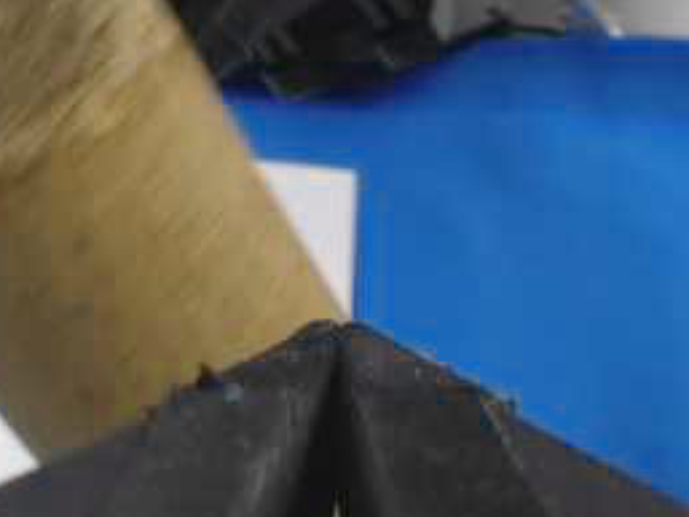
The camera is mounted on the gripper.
Please give distance of the spot at (400, 183) from the spot at (575, 478). (in m) Number only. 0.577
Which is the more faraway one, the spot at (175, 459) or the spot at (529, 17)? spot at (529, 17)
Tell me the distance between the camera and the spot at (591, 309). (in m) Number only. 0.633
What's the depth to the spot at (400, 183) in m? Number only. 0.691
Distance of the spot at (508, 170) from the lens in m? Number only. 0.709
is the camera less than 0.2 meters away from the spot at (575, 478)
(yes/no) yes
